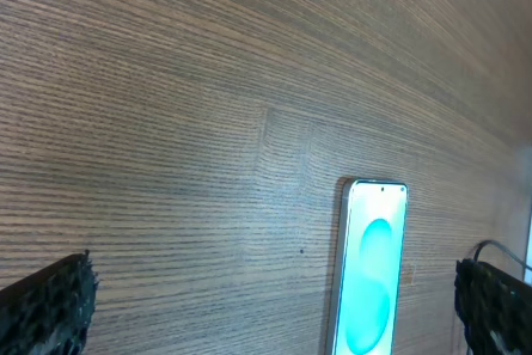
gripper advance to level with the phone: 5.9 inches
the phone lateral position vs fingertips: right by 2.5 inches
